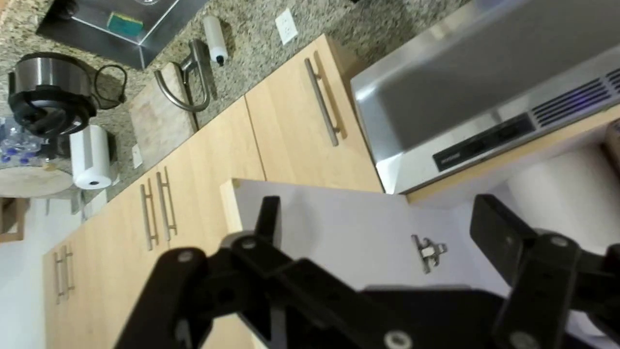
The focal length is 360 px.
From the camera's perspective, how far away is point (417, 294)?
0.10 metres

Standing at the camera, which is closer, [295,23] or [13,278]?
[295,23]

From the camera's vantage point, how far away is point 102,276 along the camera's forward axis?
1152mm

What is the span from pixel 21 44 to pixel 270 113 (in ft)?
3.47

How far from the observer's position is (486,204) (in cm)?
14.9

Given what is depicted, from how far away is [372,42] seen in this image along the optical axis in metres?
0.99

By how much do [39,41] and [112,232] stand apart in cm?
71.8

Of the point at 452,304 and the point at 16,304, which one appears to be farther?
the point at 16,304

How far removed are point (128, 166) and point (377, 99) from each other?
151.4cm

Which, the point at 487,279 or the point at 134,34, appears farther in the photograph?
the point at 134,34

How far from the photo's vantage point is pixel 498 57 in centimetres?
45.3

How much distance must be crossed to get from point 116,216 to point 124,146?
0.68m

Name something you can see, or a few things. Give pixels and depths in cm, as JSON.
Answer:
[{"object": "metal hinge", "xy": [428, 252], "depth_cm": 55.0}]

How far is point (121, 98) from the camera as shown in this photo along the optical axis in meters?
1.52

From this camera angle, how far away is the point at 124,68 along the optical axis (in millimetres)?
1407

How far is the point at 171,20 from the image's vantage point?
135.0 cm

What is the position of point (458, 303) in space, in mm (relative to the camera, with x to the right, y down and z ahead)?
(38, 33, 91)

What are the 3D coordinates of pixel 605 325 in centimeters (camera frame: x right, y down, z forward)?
(9.2, 4.7, 11.2)
